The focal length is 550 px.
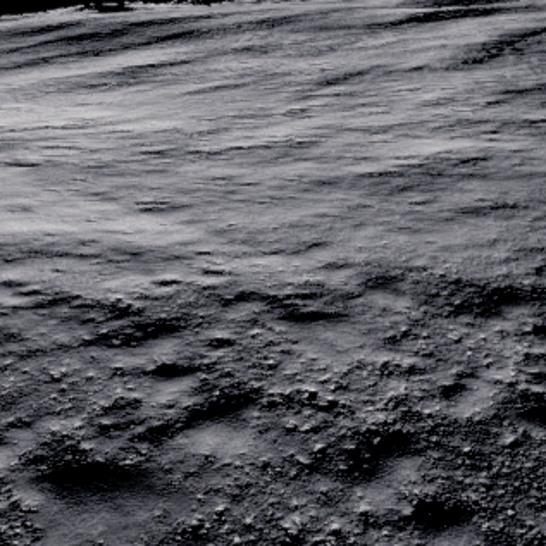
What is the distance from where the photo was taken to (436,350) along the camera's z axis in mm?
8199

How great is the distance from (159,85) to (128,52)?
2648 centimetres

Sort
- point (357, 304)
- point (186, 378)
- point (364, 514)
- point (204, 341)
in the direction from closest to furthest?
point (364, 514) < point (186, 378) < point (204, 341) < point (357, 304)

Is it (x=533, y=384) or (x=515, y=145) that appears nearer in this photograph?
(x=533, y=384)

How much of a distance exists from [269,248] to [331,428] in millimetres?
5503

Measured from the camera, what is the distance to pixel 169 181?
52.9 ft

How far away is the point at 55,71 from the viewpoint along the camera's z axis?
53211 mm

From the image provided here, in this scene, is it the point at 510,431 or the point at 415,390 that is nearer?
the point at 510,431

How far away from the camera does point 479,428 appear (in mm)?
6723

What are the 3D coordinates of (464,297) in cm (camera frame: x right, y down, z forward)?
(343, 42, 949)

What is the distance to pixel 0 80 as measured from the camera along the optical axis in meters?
50.9

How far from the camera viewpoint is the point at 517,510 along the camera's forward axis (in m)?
5.72

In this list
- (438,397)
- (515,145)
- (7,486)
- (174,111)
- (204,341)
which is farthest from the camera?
(174,111)

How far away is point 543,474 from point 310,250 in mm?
6576

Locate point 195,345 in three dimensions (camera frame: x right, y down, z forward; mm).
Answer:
(-1138, 1098, 8695)

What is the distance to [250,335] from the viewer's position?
29.2 ft

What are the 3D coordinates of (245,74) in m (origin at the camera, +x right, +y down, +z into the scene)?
(-1.70, -13.56, 37.82)

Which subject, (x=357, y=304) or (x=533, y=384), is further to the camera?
(x=357, y=304)

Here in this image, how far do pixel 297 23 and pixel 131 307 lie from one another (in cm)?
6189

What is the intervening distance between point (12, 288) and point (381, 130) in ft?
46.8

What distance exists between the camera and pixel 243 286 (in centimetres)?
1023

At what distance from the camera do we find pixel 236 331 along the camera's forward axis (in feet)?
29.5

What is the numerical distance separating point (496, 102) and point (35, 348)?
20.5m
